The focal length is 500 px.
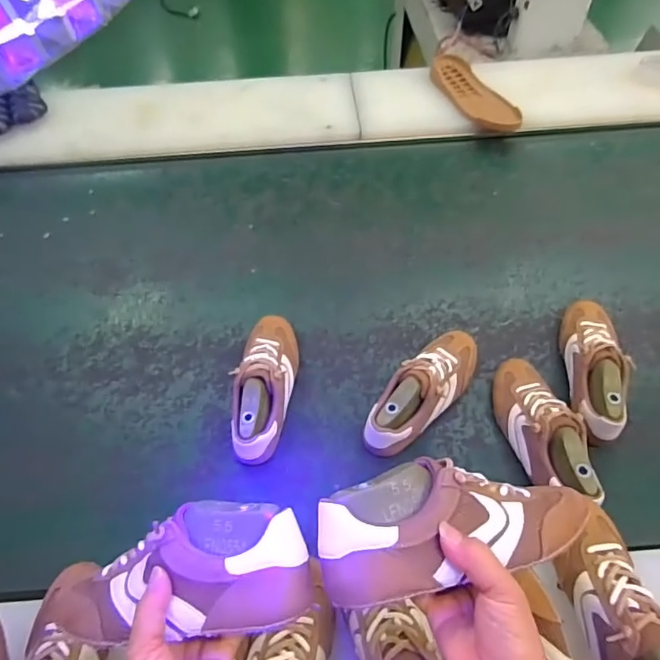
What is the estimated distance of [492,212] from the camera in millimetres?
977

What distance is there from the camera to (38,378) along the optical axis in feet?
2.566

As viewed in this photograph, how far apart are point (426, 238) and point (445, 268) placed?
0.254ft

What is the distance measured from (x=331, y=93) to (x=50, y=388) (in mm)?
879

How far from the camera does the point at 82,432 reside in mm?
730

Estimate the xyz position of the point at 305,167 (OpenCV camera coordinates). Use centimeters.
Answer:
(-5.4, -35.5, 108.5)

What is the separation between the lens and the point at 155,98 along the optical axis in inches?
45.85

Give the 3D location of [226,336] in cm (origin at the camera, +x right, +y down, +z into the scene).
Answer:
(-17.2, 1.1, 82.0)

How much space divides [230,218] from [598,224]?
2.665 ft

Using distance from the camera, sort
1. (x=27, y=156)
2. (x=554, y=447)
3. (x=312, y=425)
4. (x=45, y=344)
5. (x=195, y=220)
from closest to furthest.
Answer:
(x=554, y=447) → (x=312, y=425) → (x=45, y=344) → (x=195, y=220) → (x=27, y=156)

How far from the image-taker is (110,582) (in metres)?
0.394

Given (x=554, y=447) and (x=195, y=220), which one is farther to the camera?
(x=195, y=220)

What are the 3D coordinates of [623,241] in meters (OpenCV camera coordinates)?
(0.648, -0.195, 1.094)

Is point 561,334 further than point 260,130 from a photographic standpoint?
No

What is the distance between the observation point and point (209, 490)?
26.62 inches

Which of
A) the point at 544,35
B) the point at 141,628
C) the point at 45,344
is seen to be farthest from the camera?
the point at 544,35

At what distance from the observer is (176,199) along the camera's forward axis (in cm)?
102.7

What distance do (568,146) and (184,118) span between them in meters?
0.879

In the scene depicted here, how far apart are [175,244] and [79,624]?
0.689 meters

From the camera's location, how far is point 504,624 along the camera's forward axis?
32.2cm

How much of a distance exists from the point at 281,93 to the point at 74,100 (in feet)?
1.580

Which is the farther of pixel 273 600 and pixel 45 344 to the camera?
pixel 45 344

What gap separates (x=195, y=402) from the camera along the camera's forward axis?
0.754 meters
